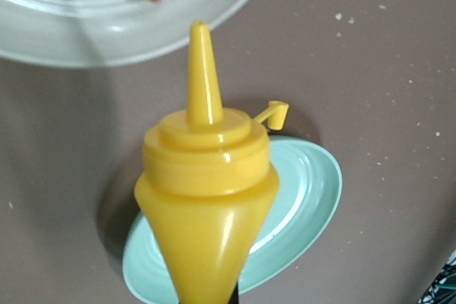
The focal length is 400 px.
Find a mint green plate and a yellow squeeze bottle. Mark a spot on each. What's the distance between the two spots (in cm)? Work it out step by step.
Mint green plate: at (304, 208), depth ≈ 39.3 cm
Yellow squeeze bottle: at (206, 186), depth ≈ 10.5 cm
Gap in the image plane ≈ 8.5 cm
Depth gap = 39.3 − 10.5 = 28.8 cm
Straight-line distance = √(gap in the image plane² + depth gap²) = √(8.5² + 28.8²) = 30.0 cm
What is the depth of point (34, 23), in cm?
18.0
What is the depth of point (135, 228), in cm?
28.5
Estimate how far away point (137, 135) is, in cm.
26.3
